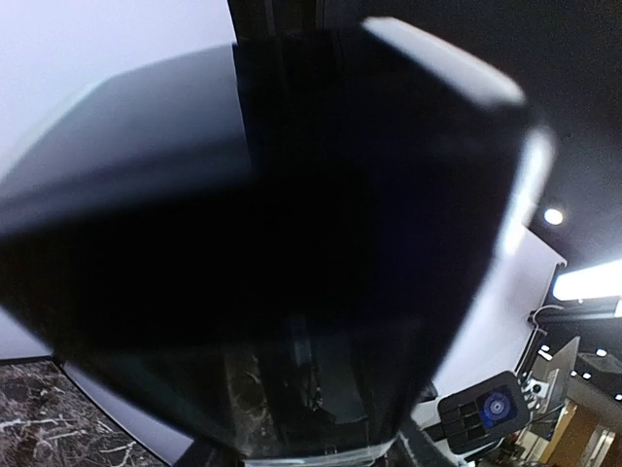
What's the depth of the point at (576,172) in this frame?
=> 2.116 m
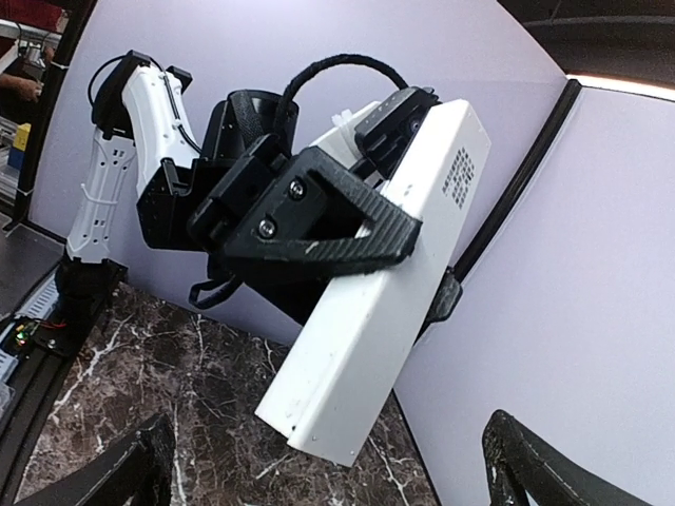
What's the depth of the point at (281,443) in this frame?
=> 0.562 m
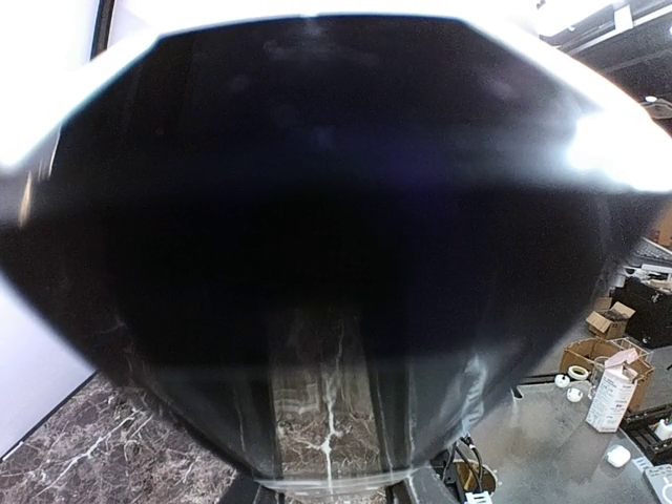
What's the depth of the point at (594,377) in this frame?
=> 0.659 m
